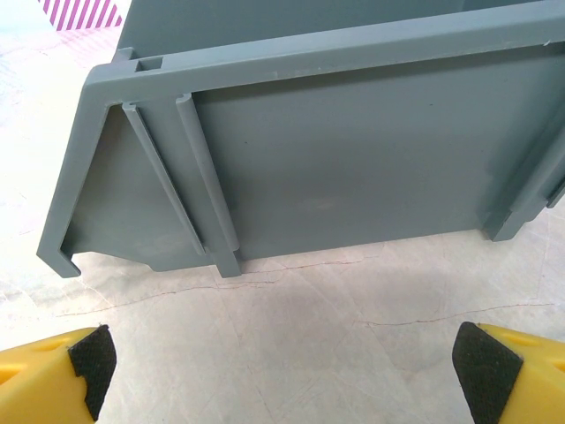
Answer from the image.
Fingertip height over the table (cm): 7
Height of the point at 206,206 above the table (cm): 6
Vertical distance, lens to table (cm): 16
